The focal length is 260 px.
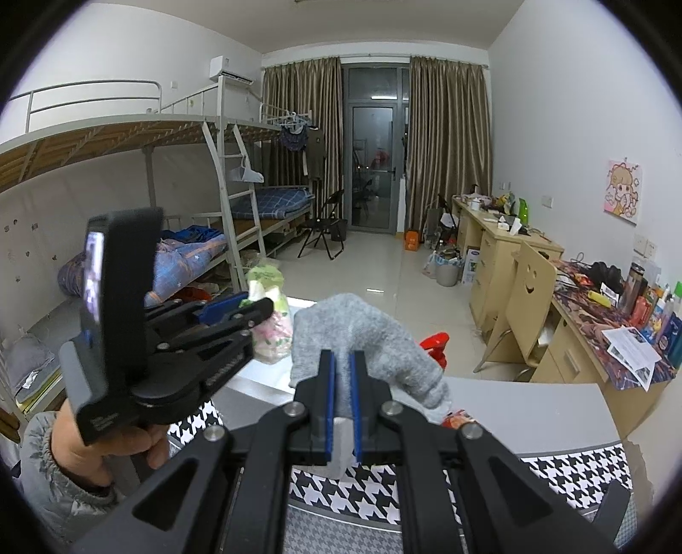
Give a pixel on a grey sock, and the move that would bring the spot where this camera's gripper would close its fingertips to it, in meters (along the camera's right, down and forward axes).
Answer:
[362,336], offset (0.010, -0.011, 0.011)

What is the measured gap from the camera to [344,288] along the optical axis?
232.0 centimetres

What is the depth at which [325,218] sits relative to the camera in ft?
10.23

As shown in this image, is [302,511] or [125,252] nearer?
[125,252]

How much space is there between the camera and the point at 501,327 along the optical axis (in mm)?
1257

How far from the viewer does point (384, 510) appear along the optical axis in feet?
0.77

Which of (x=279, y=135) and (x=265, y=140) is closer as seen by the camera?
(x=279, y=135)

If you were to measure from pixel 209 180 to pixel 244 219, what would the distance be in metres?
0.67

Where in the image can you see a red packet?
(458, 419)

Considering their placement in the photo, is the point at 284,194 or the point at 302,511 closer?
the point at 302,511

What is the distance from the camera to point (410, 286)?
2.39 metres

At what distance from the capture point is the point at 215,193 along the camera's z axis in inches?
109.84

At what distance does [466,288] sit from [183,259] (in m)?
2.36

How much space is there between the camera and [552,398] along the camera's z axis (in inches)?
13.77

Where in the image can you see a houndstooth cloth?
(567, 473)

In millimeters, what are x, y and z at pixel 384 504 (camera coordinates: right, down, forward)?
(54, 267, 242)

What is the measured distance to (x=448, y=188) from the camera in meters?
3.12

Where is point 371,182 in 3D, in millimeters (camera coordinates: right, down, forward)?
(437, -1571, 3552)

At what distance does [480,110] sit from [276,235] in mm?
3219

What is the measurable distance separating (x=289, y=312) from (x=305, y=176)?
11.058 feet
